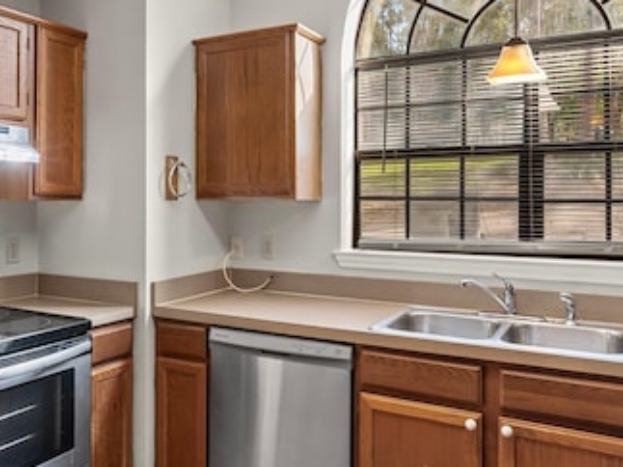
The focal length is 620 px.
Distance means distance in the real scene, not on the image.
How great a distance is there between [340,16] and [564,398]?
195 cm

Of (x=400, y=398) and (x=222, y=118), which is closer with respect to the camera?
(x=400, y=398)

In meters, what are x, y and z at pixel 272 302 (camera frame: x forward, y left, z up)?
(2.96, 0.19, -0.31)

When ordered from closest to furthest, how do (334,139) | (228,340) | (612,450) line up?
(612,450) < (228,340) < (334,139)

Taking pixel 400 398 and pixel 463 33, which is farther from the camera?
pixel 463 33

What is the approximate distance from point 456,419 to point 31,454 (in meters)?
1.52

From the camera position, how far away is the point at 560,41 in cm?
272

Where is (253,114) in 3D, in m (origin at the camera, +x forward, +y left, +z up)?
(2.86, 0.28, 0.56)

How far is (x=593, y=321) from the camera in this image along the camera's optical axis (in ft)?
8.69

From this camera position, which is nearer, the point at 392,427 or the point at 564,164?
the point at 392,427

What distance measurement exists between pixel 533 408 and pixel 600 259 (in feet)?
2.84

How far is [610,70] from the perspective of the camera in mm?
2659

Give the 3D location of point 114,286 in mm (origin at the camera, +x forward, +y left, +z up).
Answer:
(2790, 903, -238)

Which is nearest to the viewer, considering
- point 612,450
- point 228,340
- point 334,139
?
point 612,450

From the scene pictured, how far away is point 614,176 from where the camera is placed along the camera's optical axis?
269cm

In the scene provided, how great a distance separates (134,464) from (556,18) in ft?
8.85

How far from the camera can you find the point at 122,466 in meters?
2.76

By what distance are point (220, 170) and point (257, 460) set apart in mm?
1281

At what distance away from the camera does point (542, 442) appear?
2132 millimetres

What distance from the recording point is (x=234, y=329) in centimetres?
260

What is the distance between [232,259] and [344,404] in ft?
3.76

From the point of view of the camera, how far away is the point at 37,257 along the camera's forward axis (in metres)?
3.01

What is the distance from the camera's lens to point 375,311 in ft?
9.24
